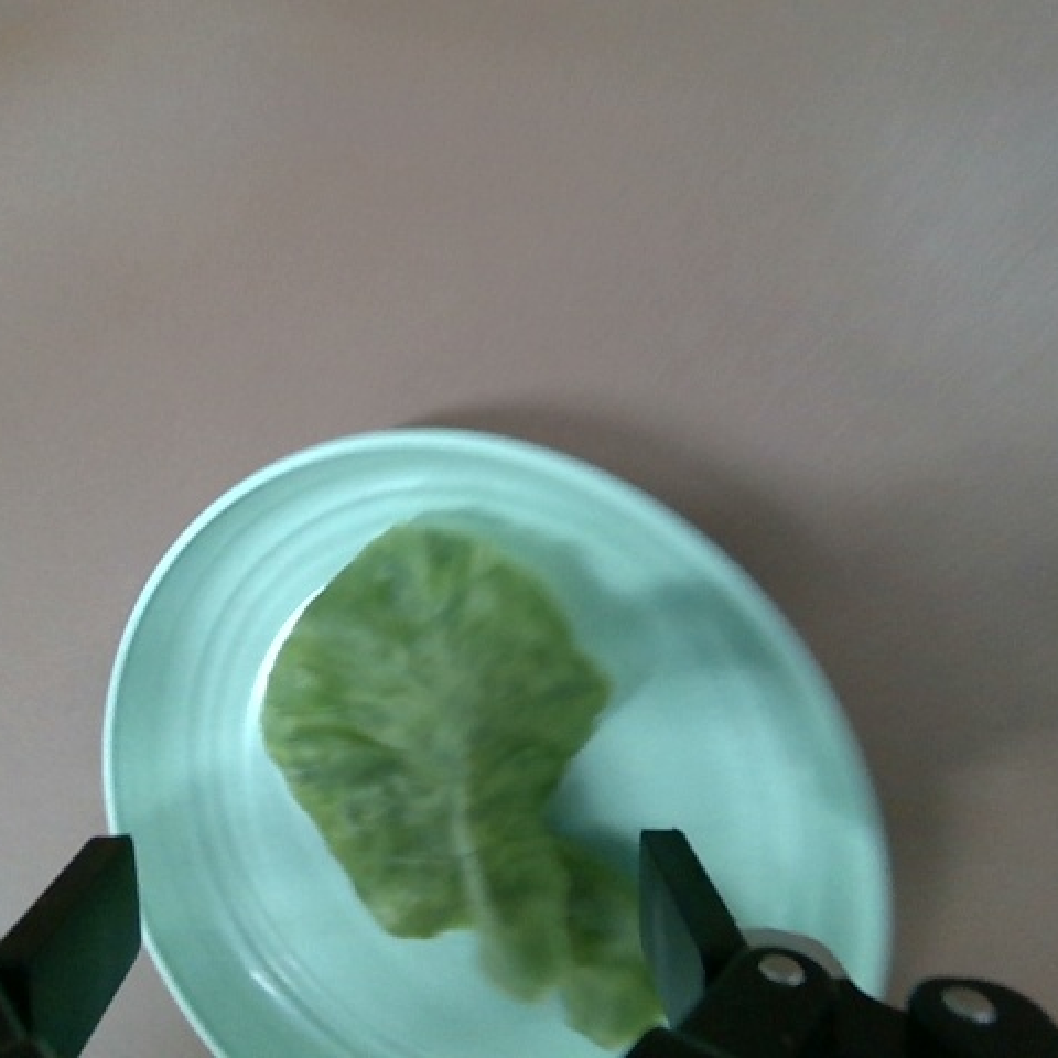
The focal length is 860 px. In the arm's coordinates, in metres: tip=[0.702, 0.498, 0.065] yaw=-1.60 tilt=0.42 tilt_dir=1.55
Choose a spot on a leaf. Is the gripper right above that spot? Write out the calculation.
Leaf: at (437, 746)
Where the gripper would land: (470, 767)
Gap right in the picture ≈ -0.009 m
Gap up in the picture ≈ 0.004 m
Picture right, in the arm's axes = (cos(yaw), sin(yaw)) = (cos(-1.60), sin(-1.60)) = (-0.029, -1.000)
Picture up, in the arm's axes = (-sin(yaw), cos(yaw)) = (1.000, -0.029)
Move = gap right × picture right + gap up × picture up = -0.009 × (-0.029, -1.000) + 0.004 × (1.000, -0.029) = (0.004, 0.009) m
Target = tip + move = (0.702, 0.498) + (0.004, 0.009) = (0.706, 0.507) m
Length of the move = √(0.004² + 0.009²) = 0.010 m
Lined up (within 0.02 m)? 0.010 < 0.02, so yes
